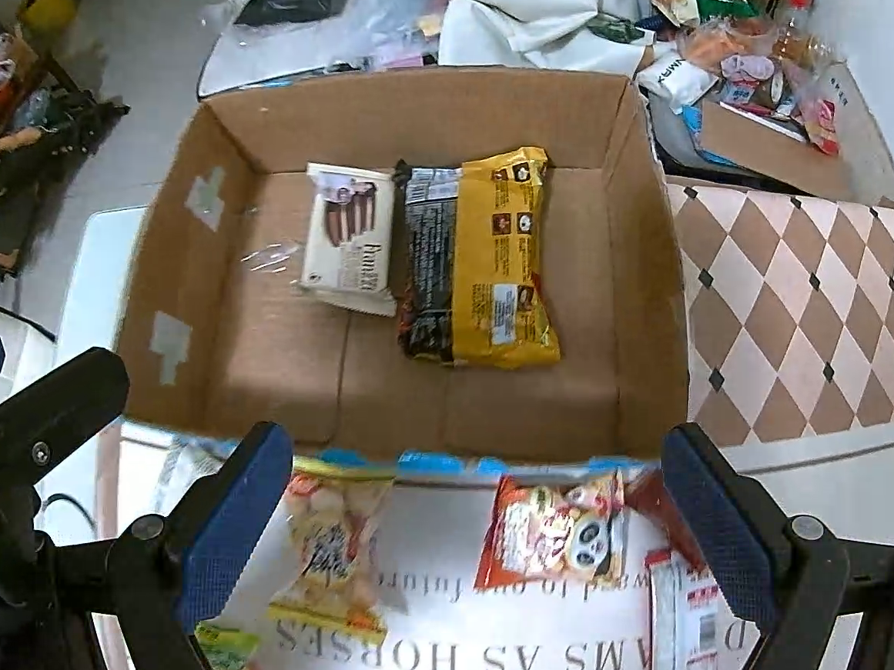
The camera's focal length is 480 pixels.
Teleop here, how wide is the white wafer pack at (351,235) so I can set the jaws?
6.1 cm
please estimate depth for the open cardboard box
26.9 cm
farther from camera: the yellow chips bag at (332,549) or the white wafer pack at (351,235)?
the white wafer pack
I'd like the distance from the camera to the red-and-white packet at (682,625).
25.2 cm
Give an estimate of the distance between the diamond-patterned cloth at (808,301) and the green-yellow packet at (232,656).
53.2 cm
Which one is farther, camera-wise: the black-and-yellow pack at (478,265) or the orange bag at (550,529)?
the black-and-yellow pack
